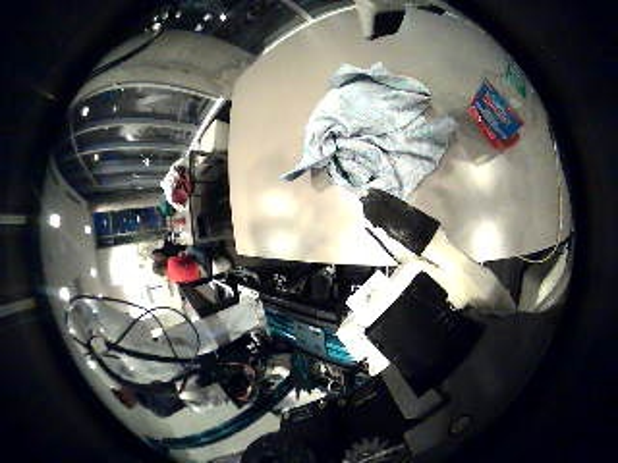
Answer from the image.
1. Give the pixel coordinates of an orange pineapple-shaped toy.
orange pineapple-shaped toy not visible
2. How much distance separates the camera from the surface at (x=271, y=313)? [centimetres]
approximately 38.7 cm
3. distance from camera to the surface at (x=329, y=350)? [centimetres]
approximately 29.1 cm
